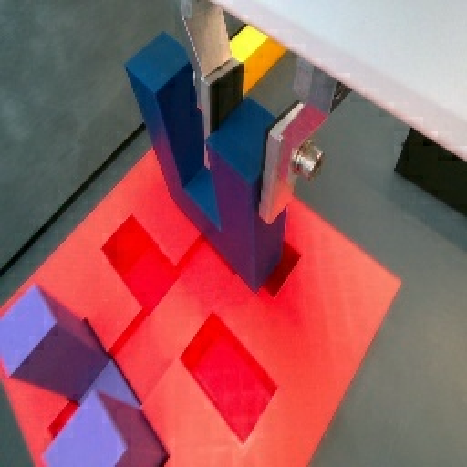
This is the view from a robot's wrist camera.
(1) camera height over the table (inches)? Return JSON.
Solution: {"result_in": 9.8}
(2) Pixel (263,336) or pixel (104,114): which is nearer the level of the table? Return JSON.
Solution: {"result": "pixel (104,114)"}
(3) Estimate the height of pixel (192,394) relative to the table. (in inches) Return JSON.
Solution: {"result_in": 2.1}
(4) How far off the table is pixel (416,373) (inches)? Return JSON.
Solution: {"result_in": 0.0}
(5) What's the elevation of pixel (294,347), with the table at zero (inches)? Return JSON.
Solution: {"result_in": 2.1}
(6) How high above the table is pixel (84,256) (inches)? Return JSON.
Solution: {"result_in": 2.1}
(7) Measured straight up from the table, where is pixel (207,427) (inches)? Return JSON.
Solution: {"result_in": 2.1}
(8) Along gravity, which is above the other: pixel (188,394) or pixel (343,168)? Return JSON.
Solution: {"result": "pixel (188,394)"}
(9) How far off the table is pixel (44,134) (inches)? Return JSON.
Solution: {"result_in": 2.0}
